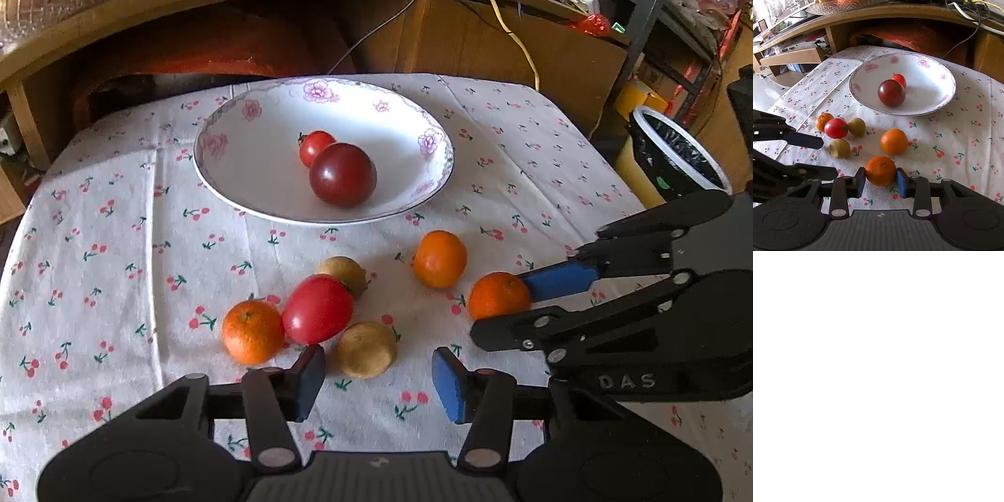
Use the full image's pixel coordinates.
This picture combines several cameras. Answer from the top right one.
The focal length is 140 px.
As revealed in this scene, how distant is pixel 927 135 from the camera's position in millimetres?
193

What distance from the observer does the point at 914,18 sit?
13.67 inches

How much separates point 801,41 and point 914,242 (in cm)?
62.4

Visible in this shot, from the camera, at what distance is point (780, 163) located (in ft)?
0.34

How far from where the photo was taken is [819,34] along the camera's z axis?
401 mm

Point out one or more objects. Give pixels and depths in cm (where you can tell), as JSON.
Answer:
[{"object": "small red tomato", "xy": [899, 79]}, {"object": "dark red fruit", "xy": [891, 93], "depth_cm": 20.2}, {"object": "white flowered bowl", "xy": [929, 63], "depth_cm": 26.1}]

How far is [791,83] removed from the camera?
643 mm

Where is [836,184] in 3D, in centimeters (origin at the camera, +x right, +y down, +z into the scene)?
(-2.7, 3.7, 8.2)

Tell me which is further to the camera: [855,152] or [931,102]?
[931,102]

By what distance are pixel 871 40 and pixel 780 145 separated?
1.215ft

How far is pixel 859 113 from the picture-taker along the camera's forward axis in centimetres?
23.6

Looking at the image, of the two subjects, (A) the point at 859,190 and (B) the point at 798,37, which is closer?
(A) the point at 859,190

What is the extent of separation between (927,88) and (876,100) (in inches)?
3.79

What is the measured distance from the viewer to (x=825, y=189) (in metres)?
0.08

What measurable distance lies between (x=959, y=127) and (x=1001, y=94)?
0.15m

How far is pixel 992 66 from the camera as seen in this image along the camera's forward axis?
0.22 m

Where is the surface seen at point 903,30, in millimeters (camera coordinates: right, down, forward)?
(68, -271, 336)

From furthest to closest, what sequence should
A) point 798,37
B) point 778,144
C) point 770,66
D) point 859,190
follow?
1. point 770,66
2. point 798,37
3. point 778,144
4. point 859,190
